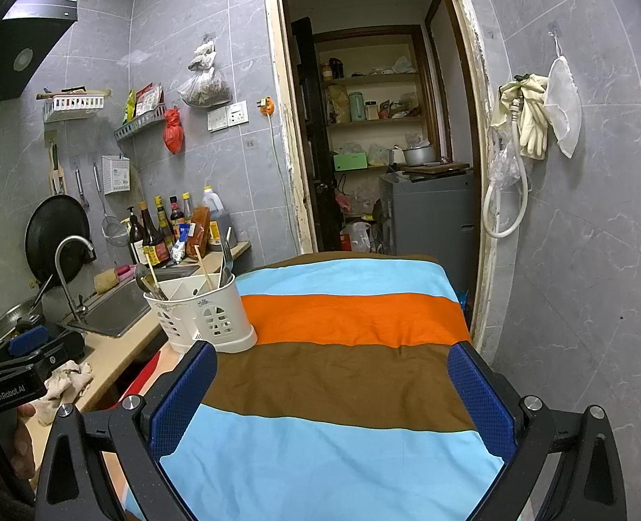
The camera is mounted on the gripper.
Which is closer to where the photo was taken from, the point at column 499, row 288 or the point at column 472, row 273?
point at column 499, row 288
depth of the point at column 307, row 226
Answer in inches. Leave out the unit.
41.1
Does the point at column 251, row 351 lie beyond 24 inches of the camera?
No
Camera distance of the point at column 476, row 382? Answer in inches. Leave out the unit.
3.1
